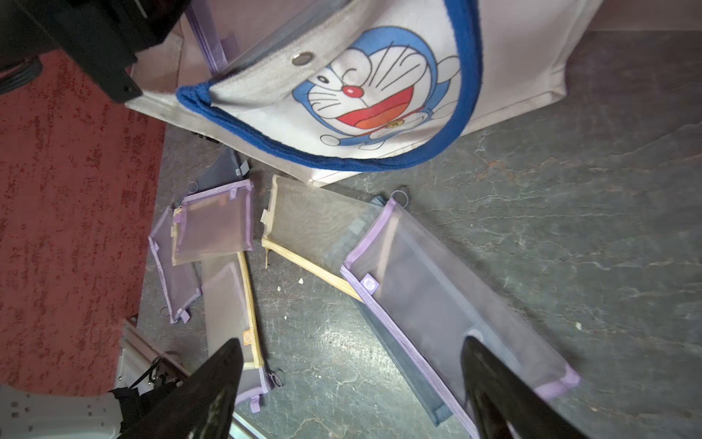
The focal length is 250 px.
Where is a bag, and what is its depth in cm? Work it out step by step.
Pixel: (435, 305)
Endpoints: (415, 363), (488, 286)
Size in the image = √((488 - 415)² + (363 - 286)²) = 106 px
Actual size ≈ 11.9 cm
Distance = focal length × actual size / size in the image = 250 × 11.9 / 106 = 28.1 cm
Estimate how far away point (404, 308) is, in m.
0.305
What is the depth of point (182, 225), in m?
0.520
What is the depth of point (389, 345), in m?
0.311
